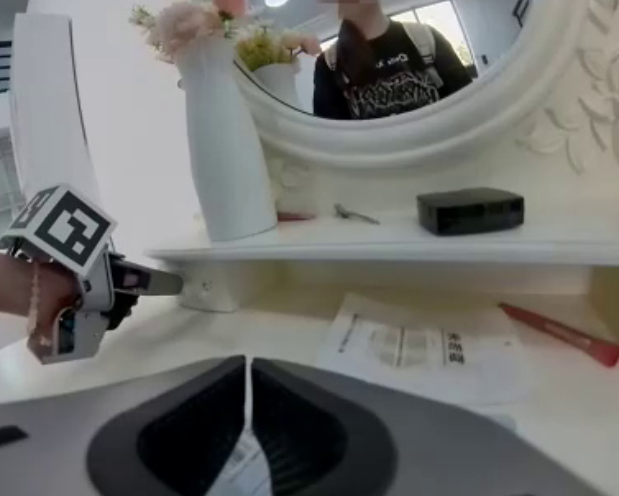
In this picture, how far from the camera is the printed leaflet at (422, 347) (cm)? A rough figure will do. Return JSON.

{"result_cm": 19}

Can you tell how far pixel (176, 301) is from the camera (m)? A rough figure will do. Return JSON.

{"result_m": 0.33}

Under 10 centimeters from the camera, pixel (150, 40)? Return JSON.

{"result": false}

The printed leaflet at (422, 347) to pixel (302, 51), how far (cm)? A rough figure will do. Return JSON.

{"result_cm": 43}

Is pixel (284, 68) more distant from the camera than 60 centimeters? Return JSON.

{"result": false}

